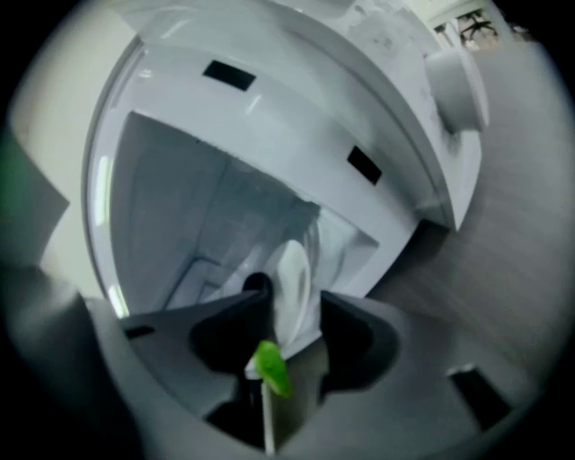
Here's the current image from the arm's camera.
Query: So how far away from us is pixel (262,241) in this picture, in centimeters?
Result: Approximately 34.7 cm.
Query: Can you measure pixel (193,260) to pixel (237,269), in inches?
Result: roughly 4.8 in
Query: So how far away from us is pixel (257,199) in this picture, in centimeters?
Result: Estimated at 30.3 cm.
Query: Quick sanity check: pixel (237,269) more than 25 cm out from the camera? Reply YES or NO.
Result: YES
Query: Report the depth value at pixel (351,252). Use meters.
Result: About 0.107 m.
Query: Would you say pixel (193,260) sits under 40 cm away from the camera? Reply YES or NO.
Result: YES
